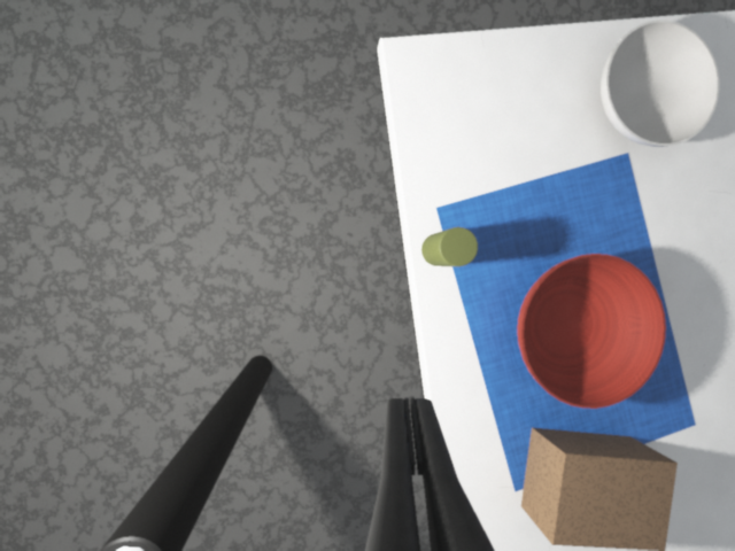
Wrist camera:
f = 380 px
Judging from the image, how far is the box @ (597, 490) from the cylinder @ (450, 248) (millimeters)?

349 mm or so.

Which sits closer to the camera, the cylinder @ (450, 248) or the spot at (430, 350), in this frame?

The cylinder @ (450, 248) sits closer.

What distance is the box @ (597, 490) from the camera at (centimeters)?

Approximately 46.8 cm.

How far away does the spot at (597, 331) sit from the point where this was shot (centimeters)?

Around 53.9 cm.

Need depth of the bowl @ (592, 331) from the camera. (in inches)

Approximately 21.3 in.

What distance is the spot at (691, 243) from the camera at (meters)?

Depth: 0.559 m.

